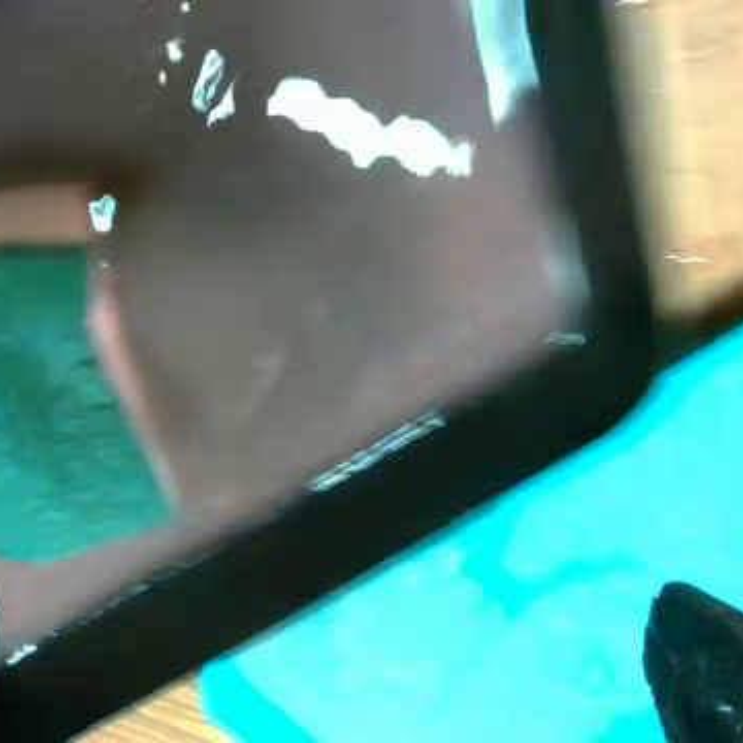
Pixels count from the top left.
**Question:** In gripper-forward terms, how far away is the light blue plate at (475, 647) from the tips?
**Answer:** 6.1 inches

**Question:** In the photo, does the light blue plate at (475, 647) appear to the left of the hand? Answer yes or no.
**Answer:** no

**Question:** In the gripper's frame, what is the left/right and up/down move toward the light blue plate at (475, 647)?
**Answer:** right: 2.9 inches / down: 7.2 inches

